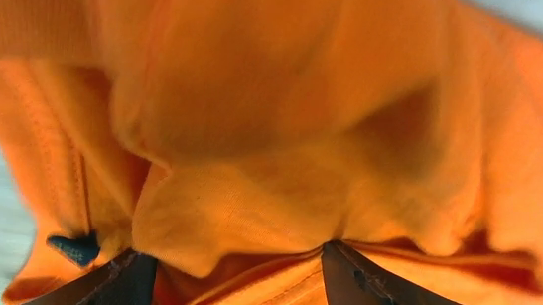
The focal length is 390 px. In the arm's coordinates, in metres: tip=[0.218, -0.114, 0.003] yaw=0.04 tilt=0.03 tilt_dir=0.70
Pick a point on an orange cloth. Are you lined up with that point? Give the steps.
Orange cloth: pixel (227, 115)
Going straight down, the gripper lands at: (243, 245)
Gap right in the picture ≈ -0.003 m
Gap up in the picture ≈ 0.067 m
Picture right, in the arm's axes = (cos(yaw), sin(yaw)) = (cos(0.04), sin(0.04)) = (0.999, 0.040)
Picture up, in the arm's axes = (-sin(yaw), cos(yaw)) = (-0.040, 0.999)
Move = gap right · picture right + gap up · picture up = -0.003 · (0.999, 0.040) + 0.067 · (-0.040, 0.999) = (-0.006, 0.067) m
Goal = tip + move = (0.218, -0.114) + (-0.006, 0.067) = (0.212, -0.047) m
Distance to move = √((-0.006)² + 0.067²) = 0.067 m
Lined up (within 0.02 m)? 0.067 ≥ 0.02, so no
